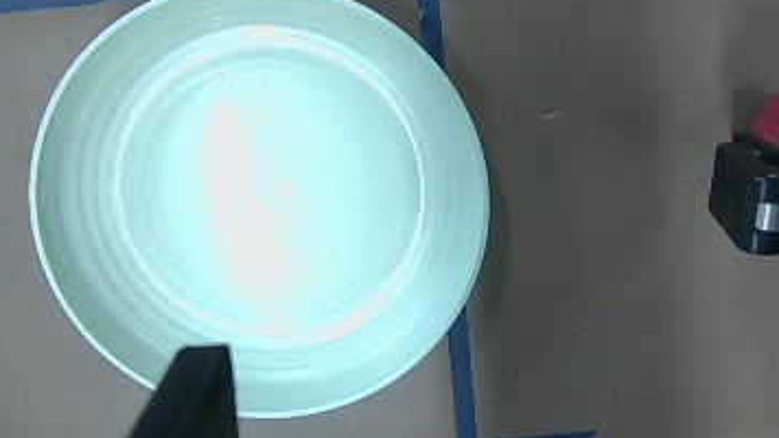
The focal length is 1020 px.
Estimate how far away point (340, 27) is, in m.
0.44
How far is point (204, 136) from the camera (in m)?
0.46
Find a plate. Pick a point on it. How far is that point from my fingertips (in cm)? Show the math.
Where the fingertips would meet: pixel (540, 370), depth ≈ 15.9 cm
Plate: pixel (261, 174), depth ≈ 46.1 cm
Ahead = object depth - fingertip depth = 46.1 - 15.9 = 30.2 cm
Right of the fingertips ≈ -10.4 cm
Down from the fingertips ≈ -1.5 cm
Distance = √(ahead² + right² + down²) = √(30.2² + (-10.4)² + (-1.5)²) = 32.0 cm
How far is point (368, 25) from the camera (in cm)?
43.5
